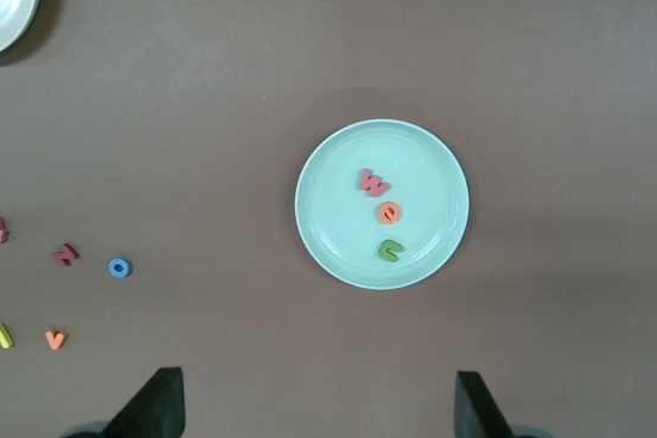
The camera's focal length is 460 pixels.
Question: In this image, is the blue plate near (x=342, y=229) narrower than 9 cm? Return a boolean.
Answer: false

